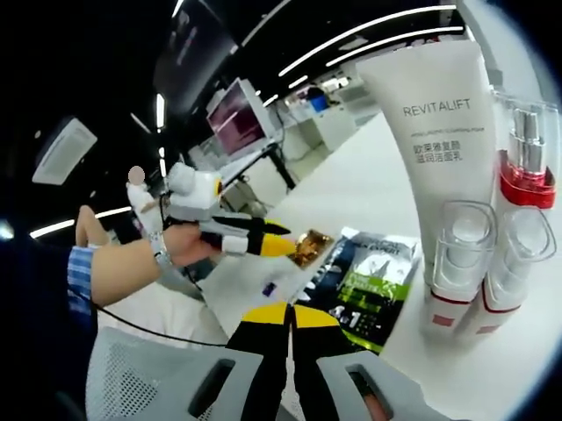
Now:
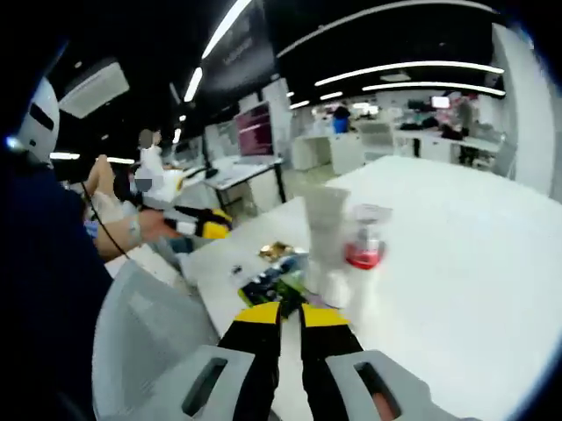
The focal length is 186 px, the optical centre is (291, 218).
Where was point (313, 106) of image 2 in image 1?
[285, 98]
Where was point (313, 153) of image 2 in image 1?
[302, 139]
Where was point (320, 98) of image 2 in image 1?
[289, 87]
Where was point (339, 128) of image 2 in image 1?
[319, 106]
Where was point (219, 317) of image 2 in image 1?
hidden
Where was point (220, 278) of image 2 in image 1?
[249, 309]
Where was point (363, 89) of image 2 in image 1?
[326, 65]
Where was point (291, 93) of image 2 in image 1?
[259, 91]
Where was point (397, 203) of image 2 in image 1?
hidden
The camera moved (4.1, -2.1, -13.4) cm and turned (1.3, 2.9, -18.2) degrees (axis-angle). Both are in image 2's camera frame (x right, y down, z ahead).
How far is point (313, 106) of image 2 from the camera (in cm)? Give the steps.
Same point in image 1: (285, 98)
Lens distortion: too large to triangulate
Estimated depth ≈ 417.0 cm
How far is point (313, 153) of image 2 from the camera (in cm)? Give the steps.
Same point in image 1: (302, 139)
Lens distortion: small
Corrected for the turn = (302, 139) rotated by (-1.3, -2.9, 18.2) degrees = (316, 150)
Parallax in x = 316 − 313 = 3 px, too small to triangulate
Estimated depth ≈ 349.5 cm
